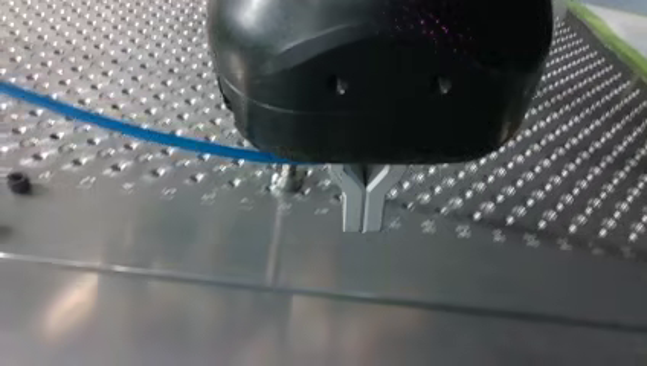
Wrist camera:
Farther one, pixel x=586, y=174 or pixel x=424, y=253?
That's pixel x=586, y=174.

How far away does pixel x=119, y=287 sit from the point where this was shot, in inches?
Roughly 7.5 in from the viewpoint.

So how far is pixel x=283, y=227 from the small dark bolt seen at x=17, y=183, in inches?
Straight line: 4.9 in.

